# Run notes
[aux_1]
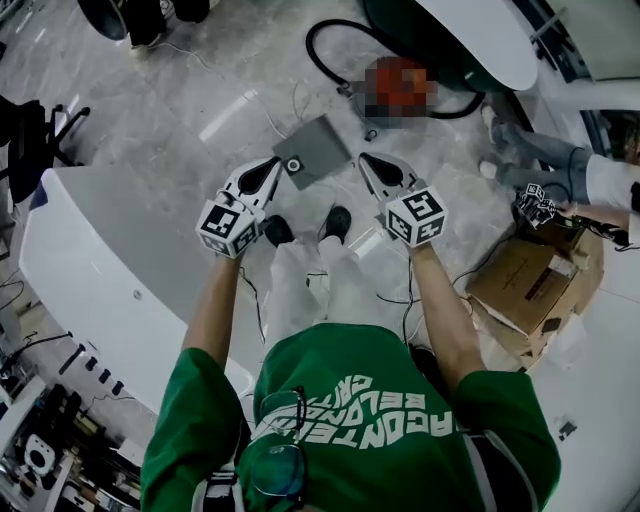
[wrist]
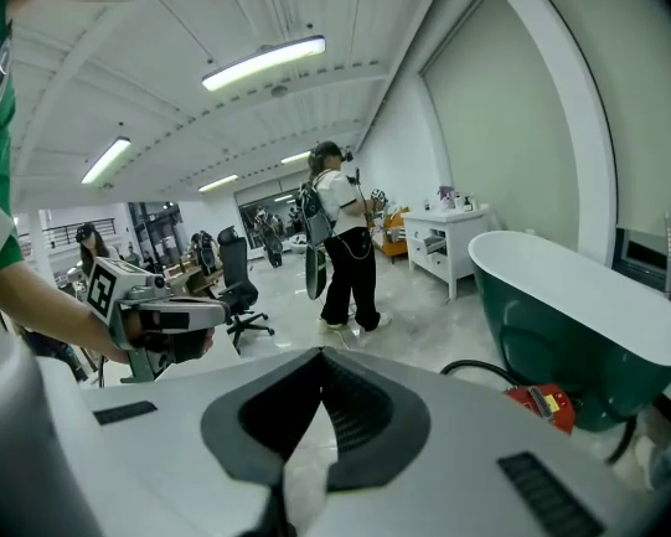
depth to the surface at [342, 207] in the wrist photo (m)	1.15
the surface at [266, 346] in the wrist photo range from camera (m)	1.61
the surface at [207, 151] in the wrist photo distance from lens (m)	2.79
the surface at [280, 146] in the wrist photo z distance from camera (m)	3.58
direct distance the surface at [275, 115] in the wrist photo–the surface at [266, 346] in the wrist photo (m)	3.41
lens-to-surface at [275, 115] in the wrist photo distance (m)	2.47
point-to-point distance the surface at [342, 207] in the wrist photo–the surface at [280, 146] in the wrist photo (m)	3.59
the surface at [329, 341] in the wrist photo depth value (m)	1.54
